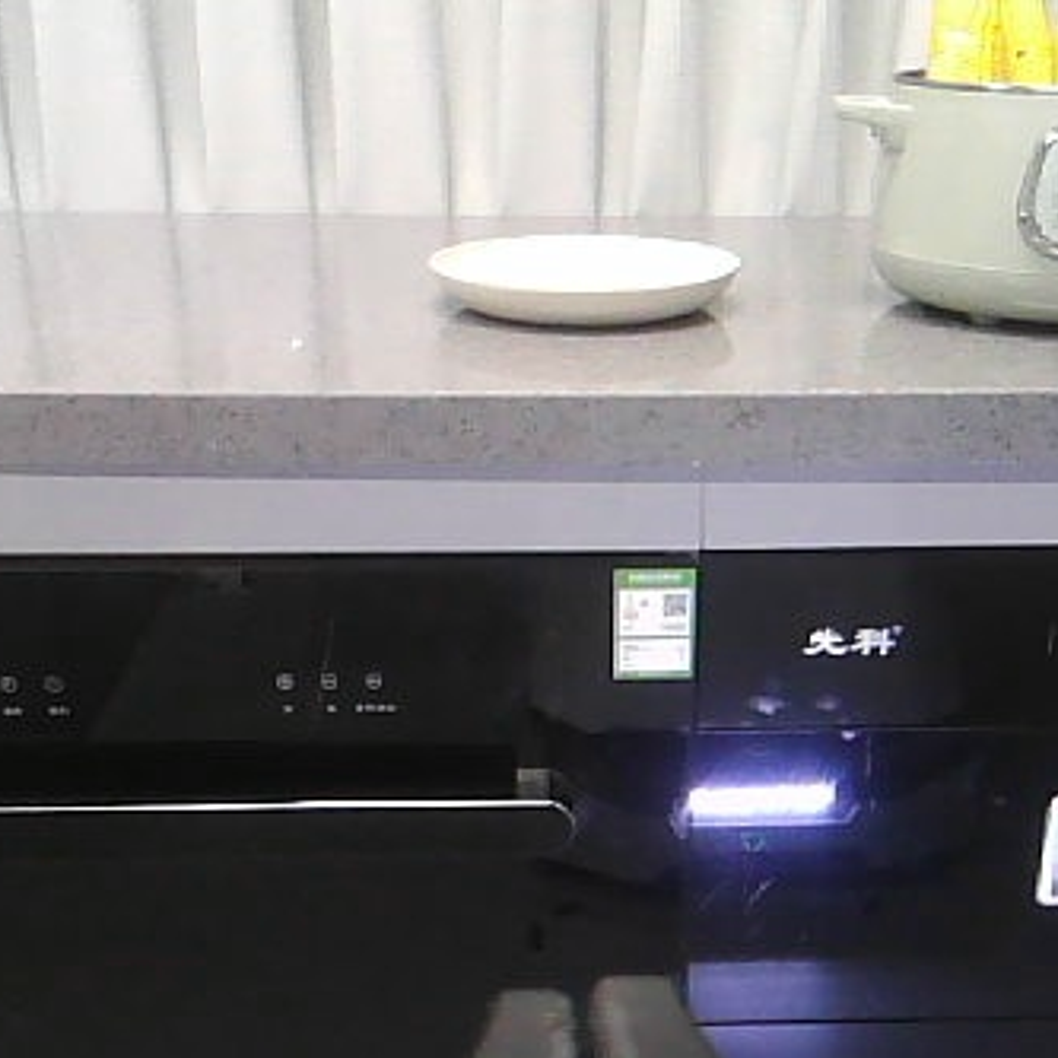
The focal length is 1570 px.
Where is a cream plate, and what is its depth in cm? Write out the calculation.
Pixel: (573, 293)
Edge pixels: (443, 281), (729, 281)
Size in the image = 729 - 443 = 286 px
Real size ~ 17.1 cm
Distance = focal length * real size / size in the image = 1570 * 17.1 / 286 = 93.9 cm
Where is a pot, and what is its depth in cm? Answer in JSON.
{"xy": [1040, 204], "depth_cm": 86.5}
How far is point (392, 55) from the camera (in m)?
1.31
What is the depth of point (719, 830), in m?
0.92
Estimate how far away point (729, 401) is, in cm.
79.9
